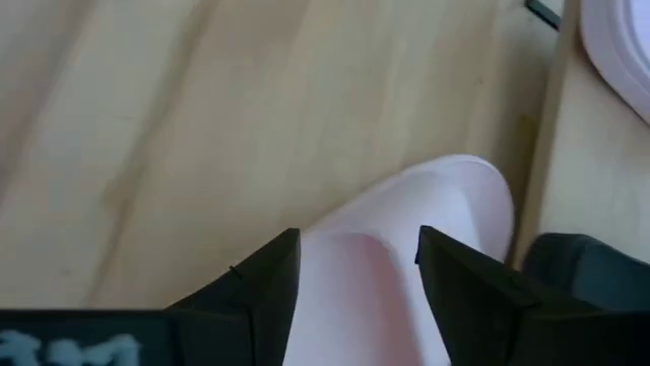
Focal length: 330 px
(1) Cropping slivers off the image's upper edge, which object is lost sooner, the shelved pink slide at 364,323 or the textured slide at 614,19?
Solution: the textured slide
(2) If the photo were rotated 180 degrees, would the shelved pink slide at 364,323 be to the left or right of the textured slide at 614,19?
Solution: right
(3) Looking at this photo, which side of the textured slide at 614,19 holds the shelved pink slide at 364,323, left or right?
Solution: left
